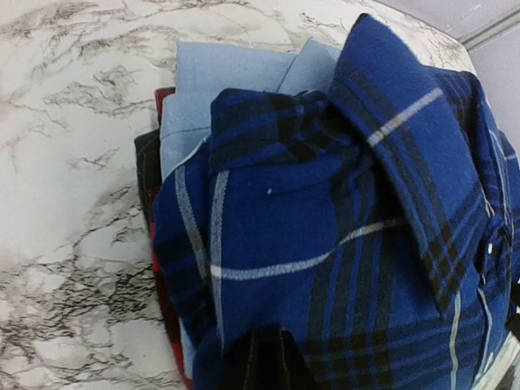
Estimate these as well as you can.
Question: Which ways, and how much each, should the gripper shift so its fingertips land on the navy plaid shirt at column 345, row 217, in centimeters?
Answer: right: 2.4, up: 4.8, forward: 1.0

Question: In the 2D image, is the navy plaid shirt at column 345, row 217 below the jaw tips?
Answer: no

